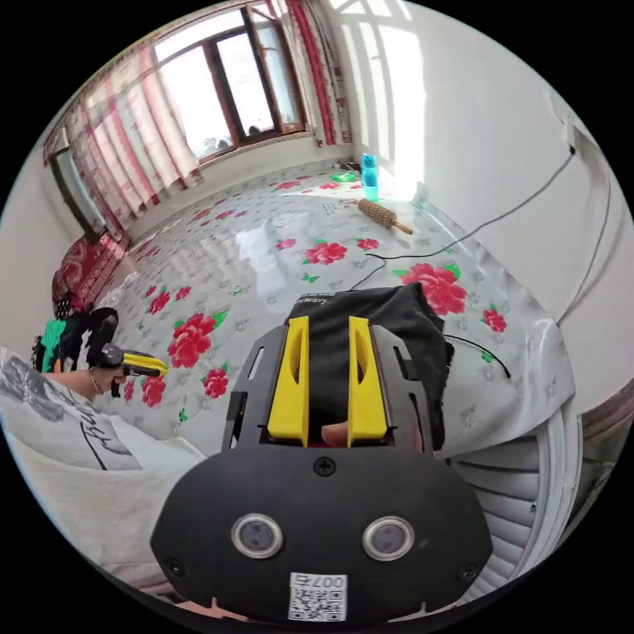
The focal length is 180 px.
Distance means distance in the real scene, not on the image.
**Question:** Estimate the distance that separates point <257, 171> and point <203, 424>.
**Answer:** 201.0cm.

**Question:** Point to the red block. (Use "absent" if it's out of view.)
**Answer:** absent

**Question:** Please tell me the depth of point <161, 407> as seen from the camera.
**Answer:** 44.8cm.

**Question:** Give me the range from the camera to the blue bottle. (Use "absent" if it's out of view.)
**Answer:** 73.9cm.

